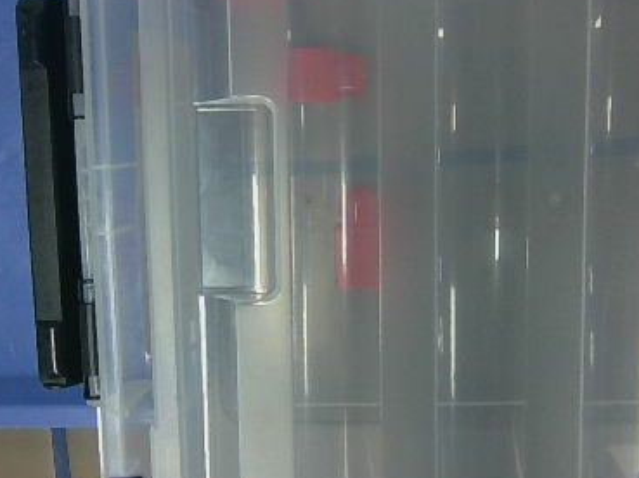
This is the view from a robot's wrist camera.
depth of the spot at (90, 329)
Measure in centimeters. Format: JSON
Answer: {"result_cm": 34.1}
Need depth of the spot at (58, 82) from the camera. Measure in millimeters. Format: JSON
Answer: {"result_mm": 343}
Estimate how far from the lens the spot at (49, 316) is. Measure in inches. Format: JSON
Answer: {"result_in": 14.2}
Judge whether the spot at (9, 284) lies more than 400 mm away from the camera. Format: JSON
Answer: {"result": true}
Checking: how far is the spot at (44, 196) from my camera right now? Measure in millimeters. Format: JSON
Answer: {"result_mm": 353}
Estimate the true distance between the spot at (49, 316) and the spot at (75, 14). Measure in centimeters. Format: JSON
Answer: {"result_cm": 13.2}
